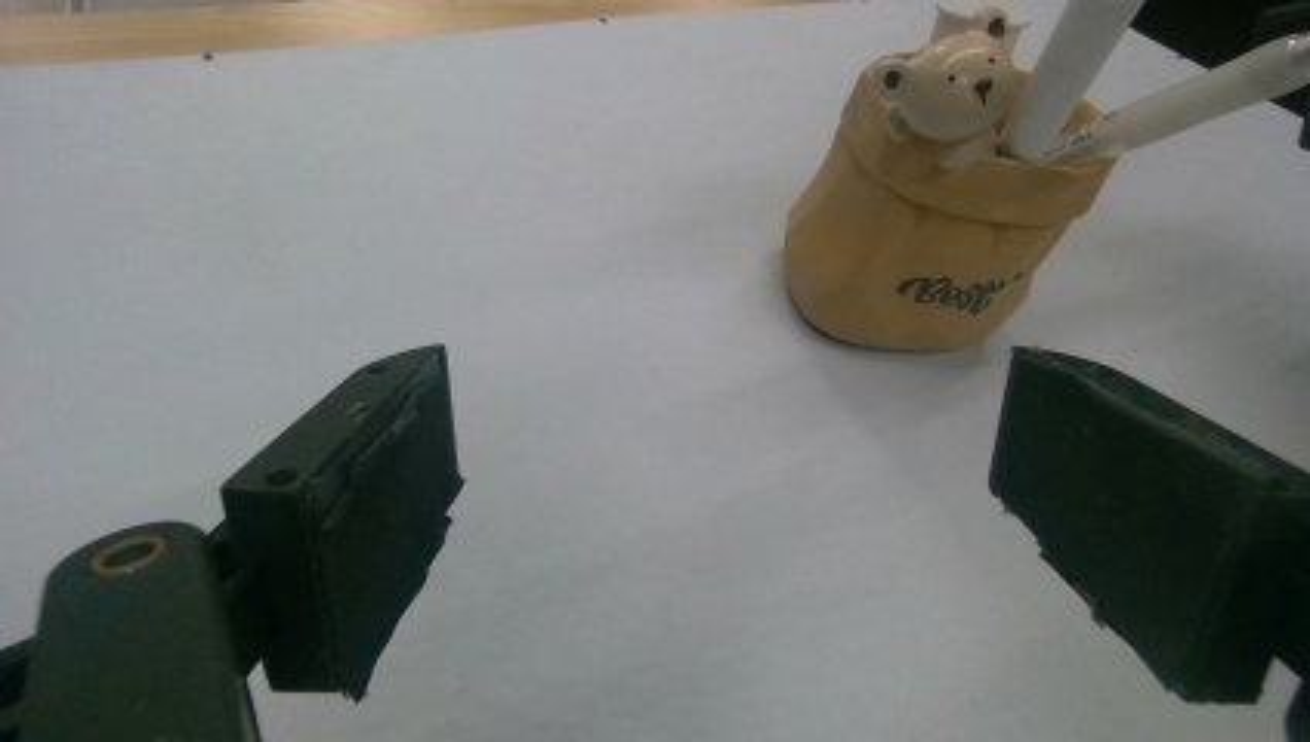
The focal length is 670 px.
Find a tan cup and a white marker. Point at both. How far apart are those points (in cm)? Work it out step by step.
Tan cup: pixel (922, 239), depth ≈ 19.7 cm
White marker: pixel (1067, 69), depth ≈ 14.8 cm
Gap across the image ≈ 3.1 cm
Depth gap = 19.7 - 14.8 = 4.9 cm
Distance = √(gap across the image² + depth gap²) = √(3.1² + 4.9²) = 5.8 cm
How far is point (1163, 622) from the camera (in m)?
0.072
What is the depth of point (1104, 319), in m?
0.265
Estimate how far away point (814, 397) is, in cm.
21.8
